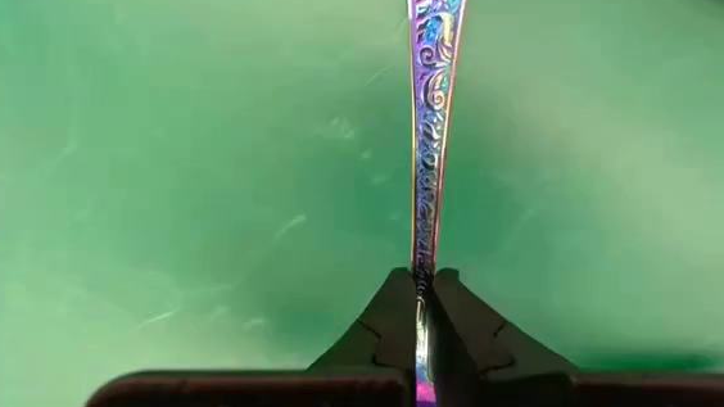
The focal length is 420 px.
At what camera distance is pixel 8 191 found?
14.2cm

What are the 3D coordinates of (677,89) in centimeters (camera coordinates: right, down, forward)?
(8.4, -3.0, 10.8)

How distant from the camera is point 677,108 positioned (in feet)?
0.36

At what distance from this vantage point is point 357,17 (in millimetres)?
114

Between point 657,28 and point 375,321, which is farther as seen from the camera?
point 657,28

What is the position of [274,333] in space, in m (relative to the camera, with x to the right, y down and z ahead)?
(-0.030, 0.044, 0.142)

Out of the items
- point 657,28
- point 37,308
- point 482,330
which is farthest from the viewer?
point 37,308

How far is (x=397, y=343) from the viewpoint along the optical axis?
0.07 m

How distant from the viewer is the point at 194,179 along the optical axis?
0.13 meters

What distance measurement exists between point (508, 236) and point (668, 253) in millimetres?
47

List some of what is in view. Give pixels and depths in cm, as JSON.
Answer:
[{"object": "iridescent blue-purple fork", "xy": [430, 99], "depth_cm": 10.6}]

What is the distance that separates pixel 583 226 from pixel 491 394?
0.08 metres

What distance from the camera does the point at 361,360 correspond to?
0.200ft

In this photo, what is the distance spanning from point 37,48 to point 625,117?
170 mm

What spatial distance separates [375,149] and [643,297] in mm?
93

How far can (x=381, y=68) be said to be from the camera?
11.7cm

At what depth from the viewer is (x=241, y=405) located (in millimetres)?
35

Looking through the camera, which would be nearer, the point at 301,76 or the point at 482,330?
the point at 482,330
